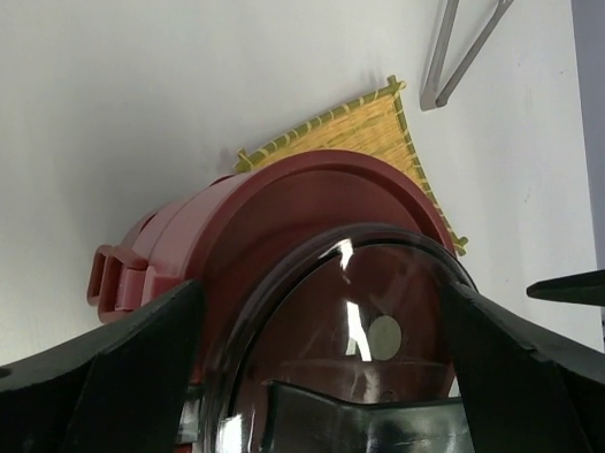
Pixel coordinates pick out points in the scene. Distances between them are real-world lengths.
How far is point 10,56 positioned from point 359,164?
29.0cm

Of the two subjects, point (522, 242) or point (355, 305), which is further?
point (522, 242)

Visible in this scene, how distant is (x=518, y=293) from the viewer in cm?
61.2

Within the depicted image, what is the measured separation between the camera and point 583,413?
65mm

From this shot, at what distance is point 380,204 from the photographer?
21.1 cm

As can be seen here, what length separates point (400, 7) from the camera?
1.707ft

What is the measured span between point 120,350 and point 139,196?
30.5 centimetres

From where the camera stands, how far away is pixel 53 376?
0.242 feet

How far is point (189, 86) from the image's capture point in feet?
1.307

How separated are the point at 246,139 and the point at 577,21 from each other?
0.709m

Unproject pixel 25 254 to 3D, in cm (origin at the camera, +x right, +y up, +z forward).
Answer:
(-20.1, -2.1, 33.7)

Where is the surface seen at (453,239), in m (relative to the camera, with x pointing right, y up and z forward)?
(0.187, -0.016, 0.543)

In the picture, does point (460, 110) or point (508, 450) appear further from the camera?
point (460, 110)

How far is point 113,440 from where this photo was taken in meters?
0.088

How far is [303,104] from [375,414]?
36.6 centimetres

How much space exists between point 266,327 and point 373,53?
41.5 cm

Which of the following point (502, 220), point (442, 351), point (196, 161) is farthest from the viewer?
point (502, 220)

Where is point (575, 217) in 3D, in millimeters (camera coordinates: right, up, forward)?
(440, 14, 692)

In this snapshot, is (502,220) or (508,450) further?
(502,220)

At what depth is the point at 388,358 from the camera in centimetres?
20.4

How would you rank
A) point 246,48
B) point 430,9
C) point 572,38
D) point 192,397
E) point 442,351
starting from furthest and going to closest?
1. point 572,38
2. point 430,9
3. point 246,48
4. point 442,351
5. point 192,397

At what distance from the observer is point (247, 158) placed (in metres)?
0.395

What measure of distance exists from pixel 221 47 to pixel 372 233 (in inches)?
11.78
